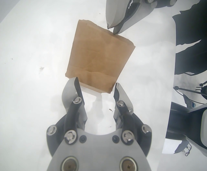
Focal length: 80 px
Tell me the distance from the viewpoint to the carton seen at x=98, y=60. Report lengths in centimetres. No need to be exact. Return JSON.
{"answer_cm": 11}
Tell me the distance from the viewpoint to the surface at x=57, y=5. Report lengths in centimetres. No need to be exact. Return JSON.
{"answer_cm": 22}
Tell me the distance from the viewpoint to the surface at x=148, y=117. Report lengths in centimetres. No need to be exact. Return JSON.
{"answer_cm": 23}
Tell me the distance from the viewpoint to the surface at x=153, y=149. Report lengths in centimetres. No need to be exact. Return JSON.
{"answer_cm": 22}
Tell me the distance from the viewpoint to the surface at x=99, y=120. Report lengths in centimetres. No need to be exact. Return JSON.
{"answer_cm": 20}
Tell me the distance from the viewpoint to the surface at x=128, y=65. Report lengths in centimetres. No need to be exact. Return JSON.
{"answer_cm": 24}
